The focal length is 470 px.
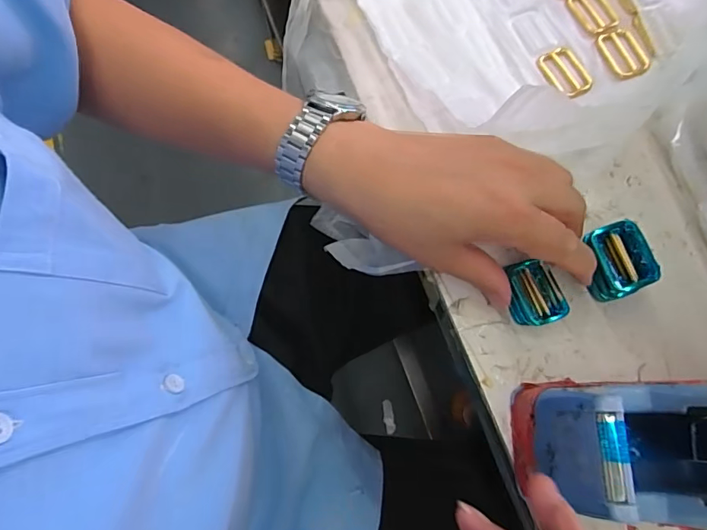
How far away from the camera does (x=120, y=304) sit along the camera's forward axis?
22.5cm

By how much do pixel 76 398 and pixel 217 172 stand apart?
0.356 meters

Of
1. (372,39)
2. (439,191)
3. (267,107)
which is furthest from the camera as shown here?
(372,39)

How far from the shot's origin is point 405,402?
100.2 cm

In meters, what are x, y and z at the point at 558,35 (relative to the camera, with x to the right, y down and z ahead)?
(0.172, -0.193, 0.390)

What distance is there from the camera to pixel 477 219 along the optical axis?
0.256 metres

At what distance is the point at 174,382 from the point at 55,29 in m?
0.216

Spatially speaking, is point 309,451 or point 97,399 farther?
point 309,451

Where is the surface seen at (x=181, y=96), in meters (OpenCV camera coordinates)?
(-0.112, -0.111, 0.304)

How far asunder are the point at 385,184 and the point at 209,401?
0.159 meters

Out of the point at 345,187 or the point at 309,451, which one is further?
the point at 309,451

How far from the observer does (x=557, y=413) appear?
0.256 m

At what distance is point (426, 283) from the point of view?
1.246ft

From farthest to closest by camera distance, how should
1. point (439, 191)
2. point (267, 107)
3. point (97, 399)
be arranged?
point (267, 107) > point (439, 191) > point (97, 399)

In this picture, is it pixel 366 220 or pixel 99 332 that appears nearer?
pixel 99 332

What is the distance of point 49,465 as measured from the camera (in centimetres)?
18.0

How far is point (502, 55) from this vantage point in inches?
14.98

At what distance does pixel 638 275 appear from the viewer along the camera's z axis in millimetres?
297

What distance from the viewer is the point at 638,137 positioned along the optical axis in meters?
0.367

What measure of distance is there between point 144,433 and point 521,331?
0.242 m

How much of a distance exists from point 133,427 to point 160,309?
66 millimetres

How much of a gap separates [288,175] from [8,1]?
171mm

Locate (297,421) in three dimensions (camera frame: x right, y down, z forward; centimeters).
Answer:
(-4.8, 13.5, 40.1)
